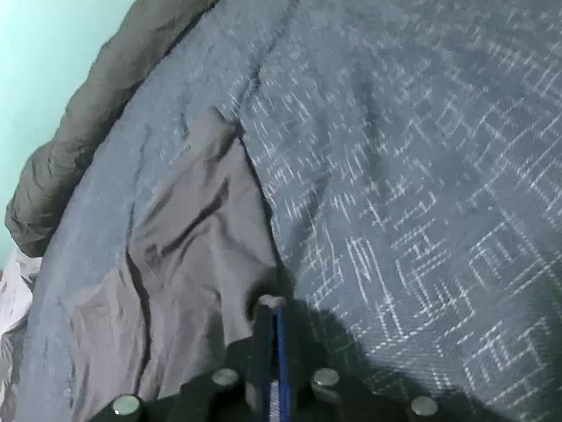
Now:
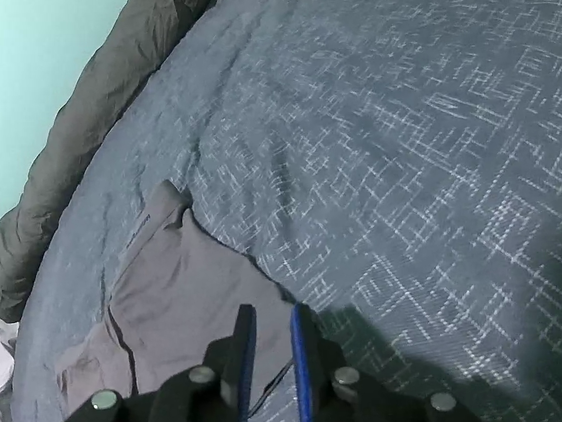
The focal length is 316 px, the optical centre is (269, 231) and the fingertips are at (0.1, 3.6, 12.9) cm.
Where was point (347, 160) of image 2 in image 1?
[458, 95]
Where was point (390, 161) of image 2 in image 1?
[517, 102]
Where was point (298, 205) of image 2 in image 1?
[389, 141]
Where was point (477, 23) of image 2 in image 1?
out of view
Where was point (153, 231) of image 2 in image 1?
[189, 164]
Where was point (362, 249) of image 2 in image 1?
[484, 201]
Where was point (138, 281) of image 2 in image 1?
[164, 218]
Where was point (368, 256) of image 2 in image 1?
[493, 212]
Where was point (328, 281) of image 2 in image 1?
[434, 238]
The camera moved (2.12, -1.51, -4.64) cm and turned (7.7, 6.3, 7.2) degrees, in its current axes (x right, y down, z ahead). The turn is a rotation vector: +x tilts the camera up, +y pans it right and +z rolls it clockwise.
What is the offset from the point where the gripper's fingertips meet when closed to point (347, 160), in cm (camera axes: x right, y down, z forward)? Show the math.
In image 1: (458, 95)
Lens distortion: too large to triangulate
Depth: about 18.5 cm
Right of the camera: about 4.7 cm
Down from the camera: about -4.3 cm
From the fingertips = (right, down, depth) - fingertips = (4.7, -4.3, 18.5) - (0.1, 3.6, 12.9) = (4.6, -7.9, 5.6) cm
Would the fingertips close on that exact spot? no
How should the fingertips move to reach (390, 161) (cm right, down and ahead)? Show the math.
In image 1: (517, 102)
Lens distortion: too large to triangulate
Depth: about 16.0 cm
Right of the camera: about 6.6 cm
Down from the camera: about -3.8 cm
From the fingertips = (right, down, depth) - fingertips = (6.6, -3.8, 16.0) - (0.1, 3.6, 12.9) = (6.5, -7.4, 3.1) cm
Would the fingertips close on that exact spot? no
